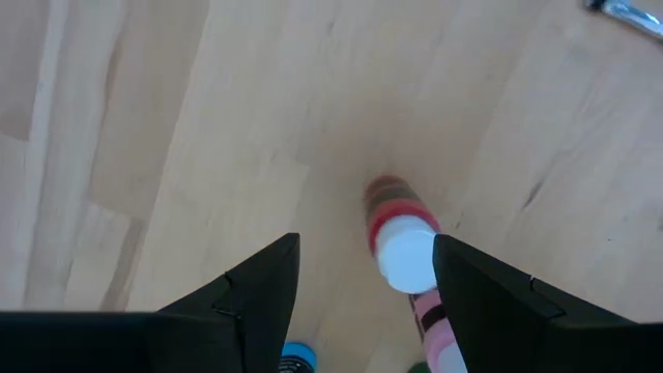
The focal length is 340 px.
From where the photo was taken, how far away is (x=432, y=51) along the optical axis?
0.205m

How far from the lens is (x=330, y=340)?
25.3 centimetres

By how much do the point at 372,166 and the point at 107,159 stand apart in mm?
182

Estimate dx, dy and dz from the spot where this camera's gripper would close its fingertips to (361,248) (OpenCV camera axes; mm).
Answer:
(8, 22, 126)

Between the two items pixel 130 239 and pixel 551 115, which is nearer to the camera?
pixel 551 115

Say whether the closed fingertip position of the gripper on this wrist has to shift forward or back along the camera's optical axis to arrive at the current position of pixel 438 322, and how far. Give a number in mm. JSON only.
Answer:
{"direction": "forward", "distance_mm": 65}

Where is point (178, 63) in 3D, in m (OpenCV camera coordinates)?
(-0.100, -0.081, 0.213)

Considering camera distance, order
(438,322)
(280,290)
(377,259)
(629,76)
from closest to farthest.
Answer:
(280,290) < (377,259) < (438,322) < (629,76)

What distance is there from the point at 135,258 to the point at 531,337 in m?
0.260

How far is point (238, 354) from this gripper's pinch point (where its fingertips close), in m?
0.058

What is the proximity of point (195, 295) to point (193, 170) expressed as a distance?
18.0 centimetres

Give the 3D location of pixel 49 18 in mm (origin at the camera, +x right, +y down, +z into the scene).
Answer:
(-180, -108, 210)

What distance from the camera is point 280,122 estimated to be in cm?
21.8

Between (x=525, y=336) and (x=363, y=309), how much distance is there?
19.4cm

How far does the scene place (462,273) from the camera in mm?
86

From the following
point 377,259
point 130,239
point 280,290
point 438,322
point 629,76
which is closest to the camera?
point 280,290

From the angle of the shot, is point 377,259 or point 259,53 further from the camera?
point 259,53

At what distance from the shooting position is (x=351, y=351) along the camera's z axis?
10.02 inches

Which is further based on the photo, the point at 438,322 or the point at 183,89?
the point at 183,89

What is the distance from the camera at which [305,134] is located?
219 millimetres

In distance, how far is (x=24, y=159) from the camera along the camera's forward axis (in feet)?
0.759

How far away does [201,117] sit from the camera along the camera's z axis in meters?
0.220

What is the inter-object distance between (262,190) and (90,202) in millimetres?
125

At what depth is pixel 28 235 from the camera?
0.244m

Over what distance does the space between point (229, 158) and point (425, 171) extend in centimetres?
13.1

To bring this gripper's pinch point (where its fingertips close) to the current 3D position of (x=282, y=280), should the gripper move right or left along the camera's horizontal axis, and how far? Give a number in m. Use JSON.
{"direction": "left", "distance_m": 0.023}

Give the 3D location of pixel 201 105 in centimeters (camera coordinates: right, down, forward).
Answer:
(-8.7, -5.5, 21.8)
